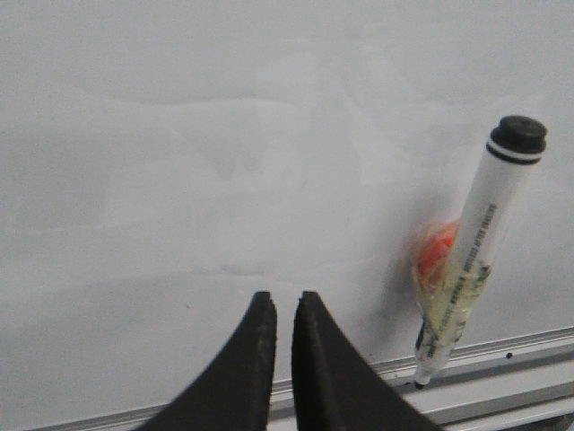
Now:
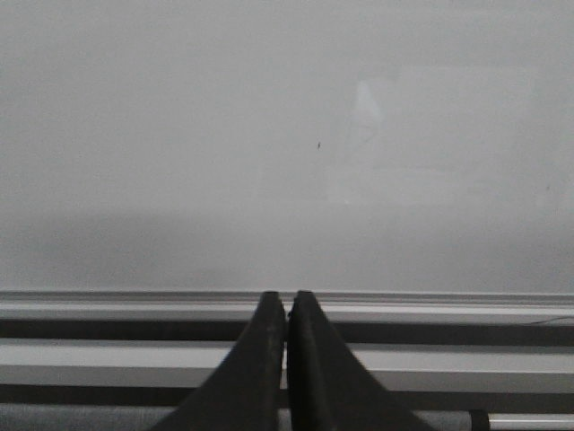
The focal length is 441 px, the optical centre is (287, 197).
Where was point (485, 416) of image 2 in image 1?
out of view
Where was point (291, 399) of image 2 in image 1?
on the gripper
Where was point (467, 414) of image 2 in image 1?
out of view
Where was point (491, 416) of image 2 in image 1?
out of view
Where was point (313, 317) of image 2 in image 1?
on the gripper
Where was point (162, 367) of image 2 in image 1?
out of view
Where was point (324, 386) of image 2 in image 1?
on the gripper
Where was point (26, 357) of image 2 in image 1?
out of view
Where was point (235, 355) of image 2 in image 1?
on the gripper
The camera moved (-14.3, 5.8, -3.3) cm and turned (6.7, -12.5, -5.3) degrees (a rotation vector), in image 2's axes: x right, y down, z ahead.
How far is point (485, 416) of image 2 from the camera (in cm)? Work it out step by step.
Same point in image 1: out of view, so can't triangulate
Estimated depth ≈ 26.9 cm
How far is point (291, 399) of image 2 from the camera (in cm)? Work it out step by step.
Same point in image 1: it moves with the camera, so can't triangulate
Estimated depth ≈ 10.4 cm
